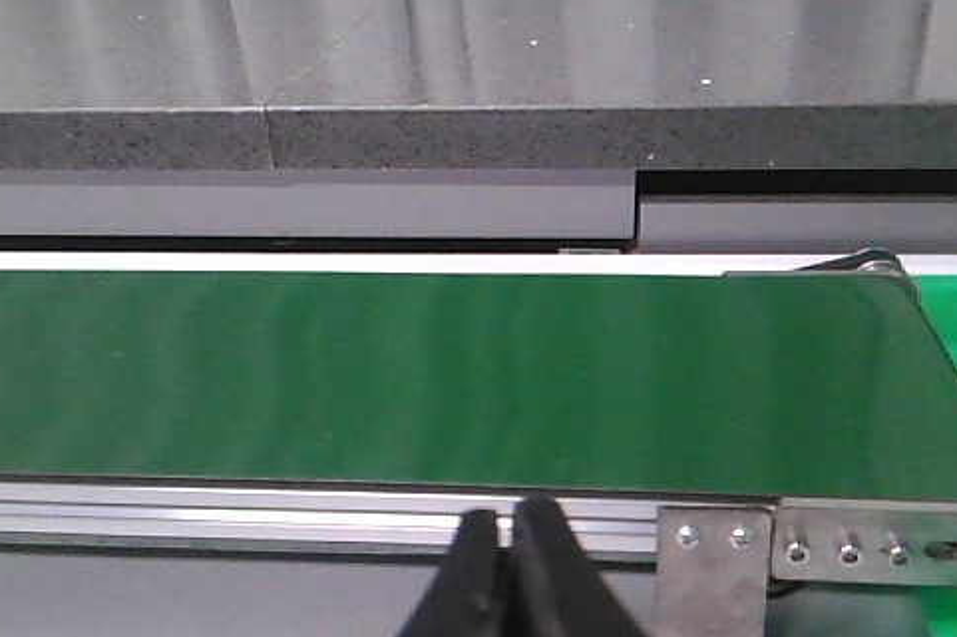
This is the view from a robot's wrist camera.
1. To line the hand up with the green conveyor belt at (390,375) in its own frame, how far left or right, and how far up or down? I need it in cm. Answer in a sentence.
The sideways and vertical offset from the gripper's axis to the green conveyor belt at (390,375) is 4.5 centimetres to the left and 7.7 centimetres down.
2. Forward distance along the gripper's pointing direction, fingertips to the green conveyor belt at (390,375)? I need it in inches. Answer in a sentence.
Depth-wise, along the approach, the green conveyor belt at (390,375) lies in front of the fingers by 9.0 inches.
